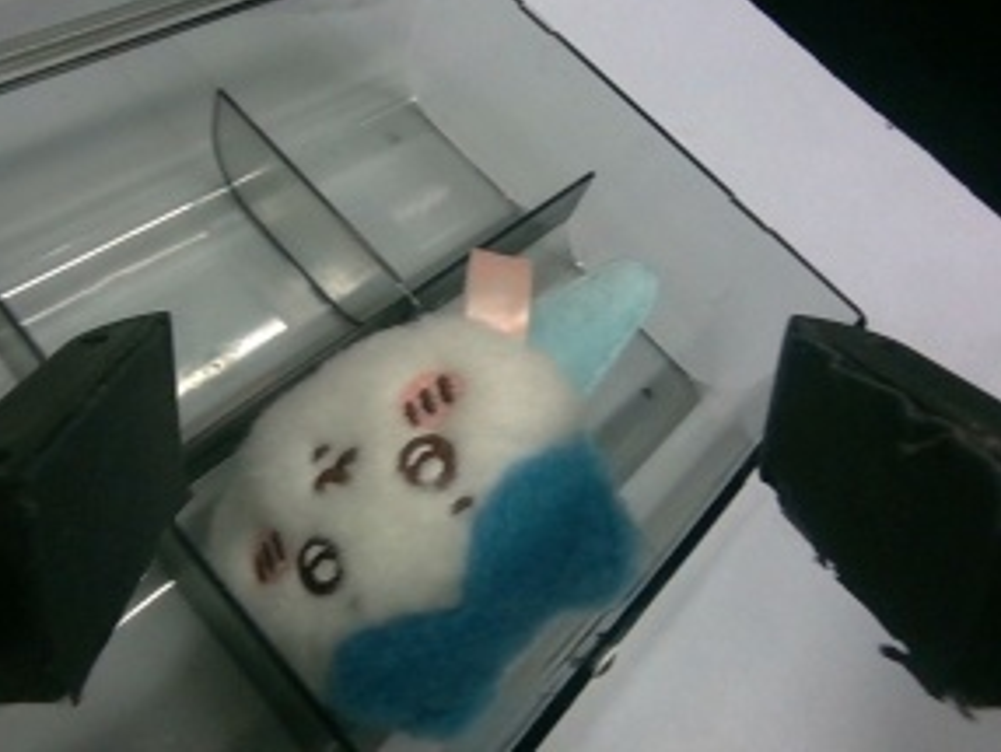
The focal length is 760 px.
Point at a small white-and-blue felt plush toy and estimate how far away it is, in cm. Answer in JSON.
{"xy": [421, 522], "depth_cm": 10.3}
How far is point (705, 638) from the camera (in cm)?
15.4
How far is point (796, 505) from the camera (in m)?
0.088
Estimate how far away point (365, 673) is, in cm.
10.3
